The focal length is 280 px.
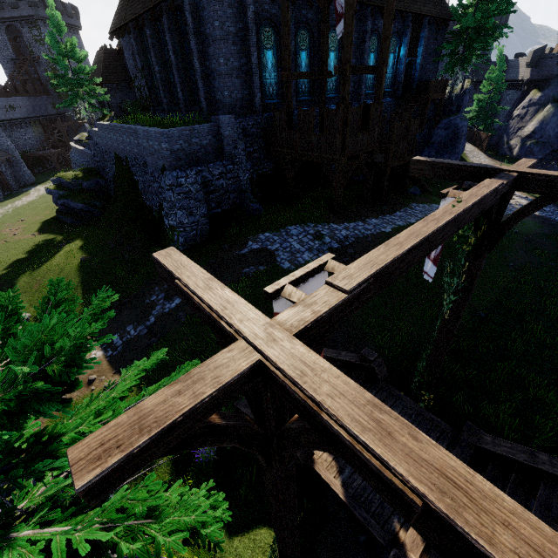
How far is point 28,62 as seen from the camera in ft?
149

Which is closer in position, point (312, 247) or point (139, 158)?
point (312, 247)

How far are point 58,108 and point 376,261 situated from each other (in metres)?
68.5

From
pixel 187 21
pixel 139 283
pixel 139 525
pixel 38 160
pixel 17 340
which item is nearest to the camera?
pixel 139 525

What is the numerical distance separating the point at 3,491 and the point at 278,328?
16.3ft

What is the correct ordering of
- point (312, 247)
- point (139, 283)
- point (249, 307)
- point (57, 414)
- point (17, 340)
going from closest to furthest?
point (249, 307) → point (17, 340) → point (57, 414) → point (312, 247) → point (139, 283)

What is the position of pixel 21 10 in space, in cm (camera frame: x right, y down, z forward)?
(-3948, -4121, 4275)

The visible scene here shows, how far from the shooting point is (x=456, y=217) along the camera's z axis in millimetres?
3477

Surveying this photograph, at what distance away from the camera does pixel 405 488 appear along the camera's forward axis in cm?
120

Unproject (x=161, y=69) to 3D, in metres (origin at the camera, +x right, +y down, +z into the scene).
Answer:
(-8.36, -14.95, 19.89)

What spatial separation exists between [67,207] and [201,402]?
31.7 meters

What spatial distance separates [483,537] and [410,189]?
24301 mm

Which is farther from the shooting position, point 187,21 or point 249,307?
point 187,21

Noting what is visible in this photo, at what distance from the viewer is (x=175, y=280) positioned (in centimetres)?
267

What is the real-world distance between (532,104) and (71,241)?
5357 cm

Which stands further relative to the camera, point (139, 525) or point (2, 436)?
point (139, 525)

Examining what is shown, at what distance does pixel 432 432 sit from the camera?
652cm

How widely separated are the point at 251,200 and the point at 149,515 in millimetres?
15706

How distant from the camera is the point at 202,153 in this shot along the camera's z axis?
51.5 ft

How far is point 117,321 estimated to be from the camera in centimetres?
1306

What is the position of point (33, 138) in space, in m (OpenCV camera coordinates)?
(-39.09, -22.43, 44.44)

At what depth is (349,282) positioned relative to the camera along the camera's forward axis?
2.40 m

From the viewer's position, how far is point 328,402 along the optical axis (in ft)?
4.93
